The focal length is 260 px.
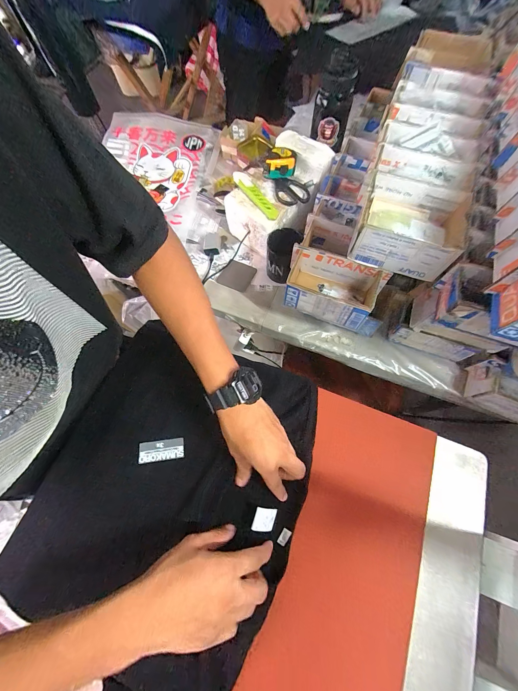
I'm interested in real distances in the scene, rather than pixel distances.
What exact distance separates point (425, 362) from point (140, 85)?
6.727 feet

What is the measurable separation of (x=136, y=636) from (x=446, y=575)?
1.217ft

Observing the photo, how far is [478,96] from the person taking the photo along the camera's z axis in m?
0.524

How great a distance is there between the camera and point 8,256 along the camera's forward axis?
0.682 feet

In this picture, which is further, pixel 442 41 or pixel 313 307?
pixel 442 41

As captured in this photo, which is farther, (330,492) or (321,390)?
(321,390)

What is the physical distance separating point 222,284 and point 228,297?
0.039 m

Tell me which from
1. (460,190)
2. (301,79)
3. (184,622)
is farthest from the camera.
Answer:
(301,79)

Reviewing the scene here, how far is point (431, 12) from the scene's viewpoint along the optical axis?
1.342 metres

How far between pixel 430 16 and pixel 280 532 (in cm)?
241.1

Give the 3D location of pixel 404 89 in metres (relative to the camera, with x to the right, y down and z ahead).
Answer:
(0.286, -0.502, 0.506)

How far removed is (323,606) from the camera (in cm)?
31.5

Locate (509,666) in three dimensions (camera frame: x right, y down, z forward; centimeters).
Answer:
(38.5, 49.5, 39.7)

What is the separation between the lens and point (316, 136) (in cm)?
60.1

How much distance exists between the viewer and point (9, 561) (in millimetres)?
339

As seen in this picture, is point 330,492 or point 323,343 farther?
point 323,343

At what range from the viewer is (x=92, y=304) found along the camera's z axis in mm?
313

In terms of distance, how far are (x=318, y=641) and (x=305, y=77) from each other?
5.646ft

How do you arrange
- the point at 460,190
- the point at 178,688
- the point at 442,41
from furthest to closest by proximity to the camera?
1. the point at 442,41
2. the point at 460,190
3. the point at 178,688

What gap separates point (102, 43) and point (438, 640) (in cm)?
212.8

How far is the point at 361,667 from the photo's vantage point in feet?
0.964

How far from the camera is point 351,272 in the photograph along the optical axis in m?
0.496

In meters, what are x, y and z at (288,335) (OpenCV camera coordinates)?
(0.068, -0.024, 0.589)
